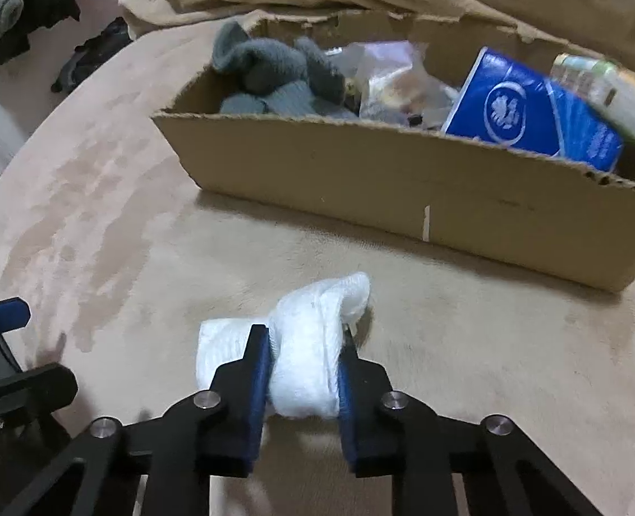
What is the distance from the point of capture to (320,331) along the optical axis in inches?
4.32

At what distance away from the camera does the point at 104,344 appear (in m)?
0.17

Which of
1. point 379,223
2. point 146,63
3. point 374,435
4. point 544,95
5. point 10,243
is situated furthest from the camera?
point 146,63

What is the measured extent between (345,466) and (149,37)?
657mm

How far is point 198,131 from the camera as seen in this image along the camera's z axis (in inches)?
5.84

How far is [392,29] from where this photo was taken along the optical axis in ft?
0.58

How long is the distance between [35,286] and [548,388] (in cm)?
34.4

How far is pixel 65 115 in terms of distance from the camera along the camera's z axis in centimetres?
37.0

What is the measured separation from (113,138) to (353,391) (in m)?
0.32

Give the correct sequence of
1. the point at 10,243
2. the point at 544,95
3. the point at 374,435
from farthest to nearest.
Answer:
1. the point at 10,243
2. the point at 544,95
3. the point at 374,435

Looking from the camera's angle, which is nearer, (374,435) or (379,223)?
(374,435)

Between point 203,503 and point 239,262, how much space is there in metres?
0.14

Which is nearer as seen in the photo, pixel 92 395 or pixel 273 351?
pixel 273 351

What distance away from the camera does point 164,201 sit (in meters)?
0.21

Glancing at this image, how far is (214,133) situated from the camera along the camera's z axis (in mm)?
146

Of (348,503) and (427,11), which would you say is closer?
(348,503)

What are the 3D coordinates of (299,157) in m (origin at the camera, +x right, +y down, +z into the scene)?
(-0.007, -0.042, 0.139)

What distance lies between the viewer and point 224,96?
186mm

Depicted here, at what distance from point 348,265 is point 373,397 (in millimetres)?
88

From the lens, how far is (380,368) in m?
0.10

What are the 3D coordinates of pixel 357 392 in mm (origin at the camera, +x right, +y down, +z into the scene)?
(11, 35, 86)

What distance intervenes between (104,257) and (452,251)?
0.22 m

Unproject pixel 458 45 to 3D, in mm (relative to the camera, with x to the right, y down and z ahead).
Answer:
(87, -126, 167)
